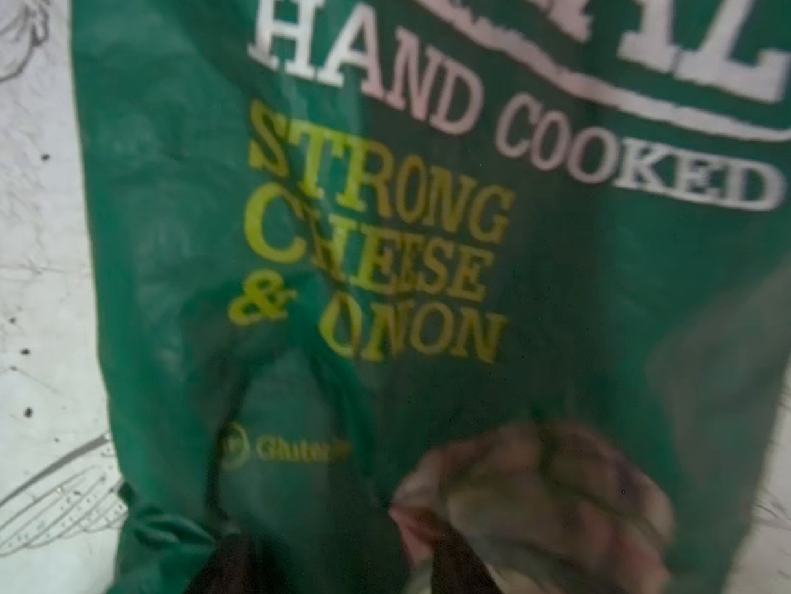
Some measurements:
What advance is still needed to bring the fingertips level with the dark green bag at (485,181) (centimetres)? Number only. 3.2
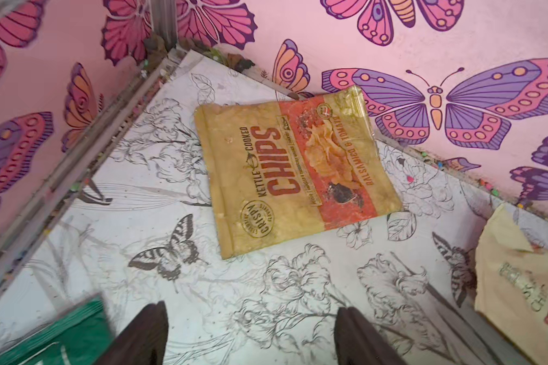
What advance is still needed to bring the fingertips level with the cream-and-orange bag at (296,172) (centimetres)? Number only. 29.5
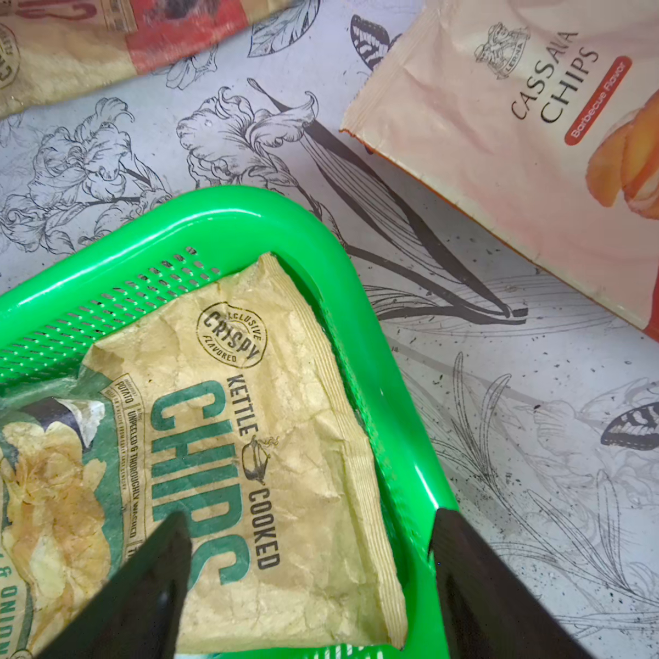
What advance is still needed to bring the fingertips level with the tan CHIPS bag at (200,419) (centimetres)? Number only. 12.5
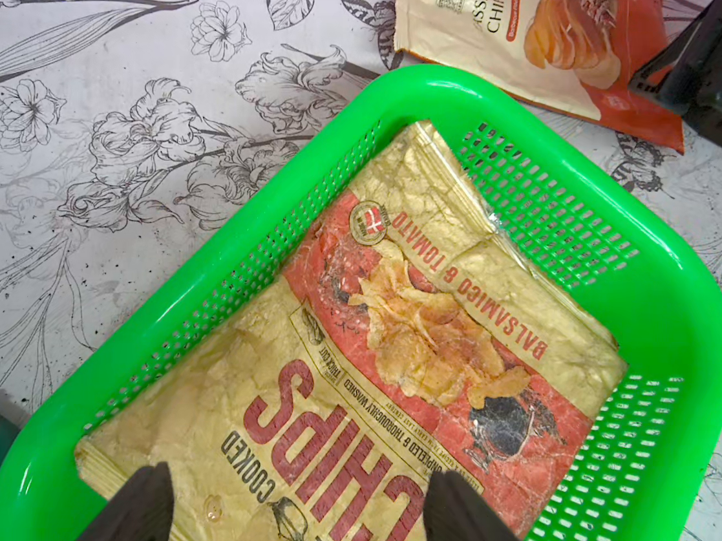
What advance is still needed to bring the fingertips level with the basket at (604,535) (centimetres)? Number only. 7.8
